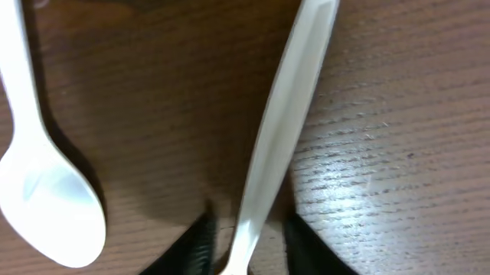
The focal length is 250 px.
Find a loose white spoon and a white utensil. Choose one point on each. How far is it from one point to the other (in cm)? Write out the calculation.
Loose white spoon: pixel (46, 206), depth ≈ 9.3 cm
White utensil: pixel (287, 114), depth ≈ 7.6 cm
Gap in the image plane ≈ 9.4 cm
Depth gap = 9.3 - 7.6 = 1.7 cm
Distance = √(gap in the image plane² + depth gap²) = √(9.4² + 1.7²) = 9.6 cm
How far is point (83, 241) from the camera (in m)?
0.10
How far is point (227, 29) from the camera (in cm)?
6.8
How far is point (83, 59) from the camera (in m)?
0.07
